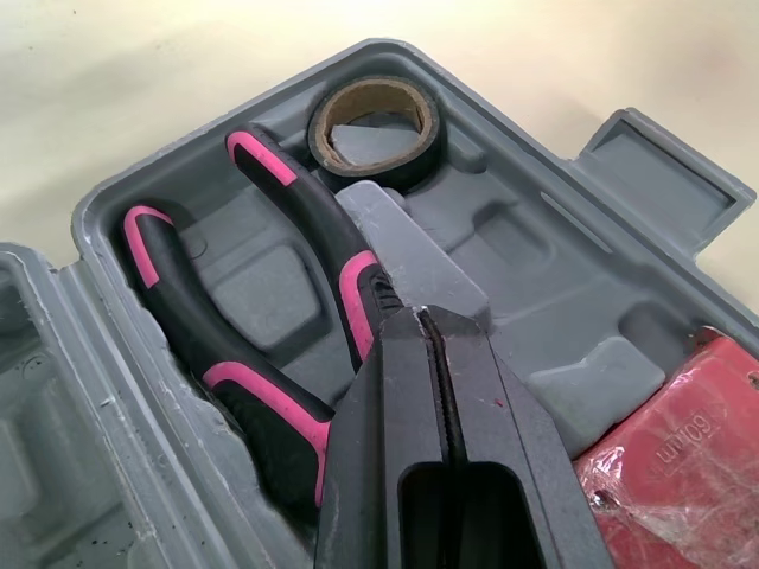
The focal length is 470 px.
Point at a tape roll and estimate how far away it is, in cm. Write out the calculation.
Pixel: (388, 95)
Edges: (310, 124), (441, 139)
Apparent size = sqrt((441 - 310)^2 + (139 - 124)^2) = 132 px
True size ≈ 4.1 cm
Distance = focal length * true size / apparent size = 470 * 4.1 / 132 = 14.6 cm
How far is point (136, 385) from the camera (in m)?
0.104
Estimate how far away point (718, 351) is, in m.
0.100
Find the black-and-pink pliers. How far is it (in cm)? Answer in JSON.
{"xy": [282, 420], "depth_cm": 10.0}
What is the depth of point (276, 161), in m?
0.129
